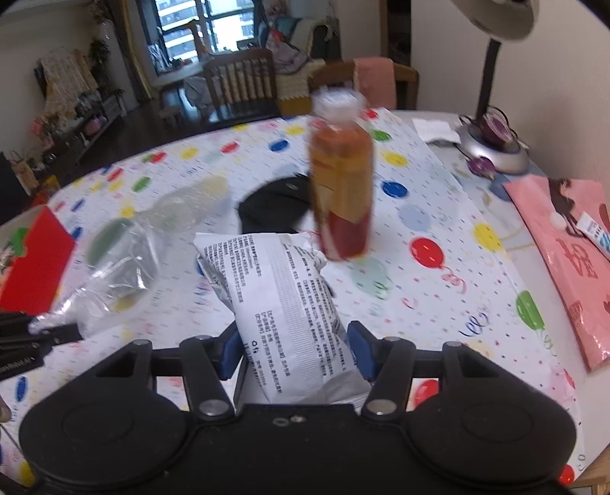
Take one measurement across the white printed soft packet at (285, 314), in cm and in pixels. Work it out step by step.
Real size ≈ 4.8 cm
Edge pixels: (239, 331), (331, 299)
Size in pixels = √((331 − 239)² + (331 − 299)²) = 97 px
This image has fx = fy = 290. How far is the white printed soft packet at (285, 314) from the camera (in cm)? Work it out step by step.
Depth = focal length × real size ÷ size in pixels = 290 × 4.8 ÷ 97 = 14.4 cm
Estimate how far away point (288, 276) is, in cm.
14.2
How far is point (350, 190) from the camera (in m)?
0.25
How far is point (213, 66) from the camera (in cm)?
140.0
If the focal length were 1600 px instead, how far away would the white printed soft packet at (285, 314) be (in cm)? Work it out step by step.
Depth = focal length × real size ÷ size in pixels = 1600 × 4.8 ÷ 97 = 79.2 cm
